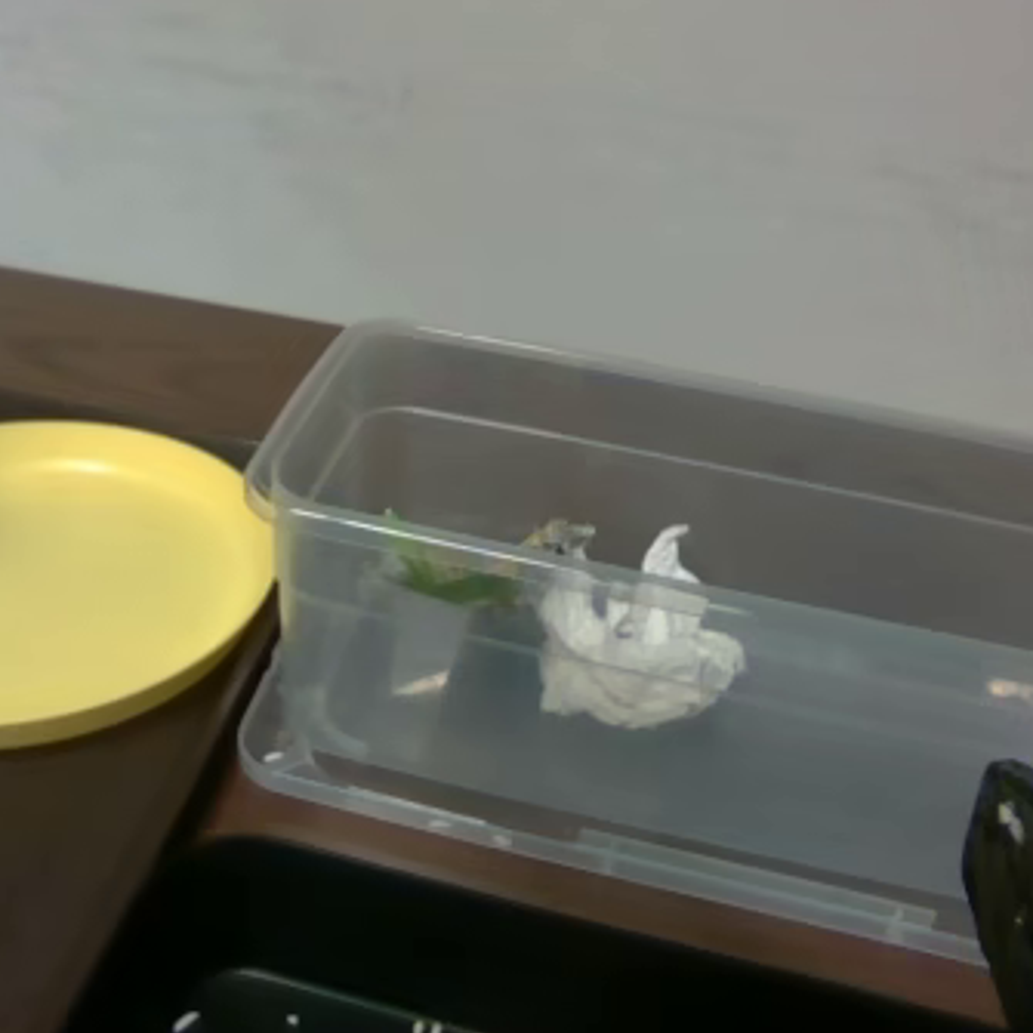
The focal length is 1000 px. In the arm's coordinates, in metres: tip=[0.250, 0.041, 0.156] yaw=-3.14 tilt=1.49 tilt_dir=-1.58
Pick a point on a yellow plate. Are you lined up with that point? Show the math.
Yellow plate: at (7, 578)
Going straight down, the gripper lands: below the image
Error right in the image ≈ -0.155 m
Error up in the image ≈ 0.242 m
Image right, in the arm's axes = (cos(yaw), sin(yaw)) = (cos(-3.14), sin(-3.14)) = (-1.000, -0.002)
Image up, in the arm's axes = (-sin(yaw), cos(yaw)) = (0.002, -1.000)
Move = error right × image right + error up × image up = -0.155 × (-1.000, -0.002) + 0.242 × (0.002, -1.000) = (0.155, -0.242) m
New position = tip + move = (0.250, 0.041) + (0.155, -0.242) = (0.405, -0.201) m
Distance to move = √(0.155² + (-0.242)²) = 0.287 m
Lined up (within 0.02 m)? 0.287 ≥ 0.02, so no
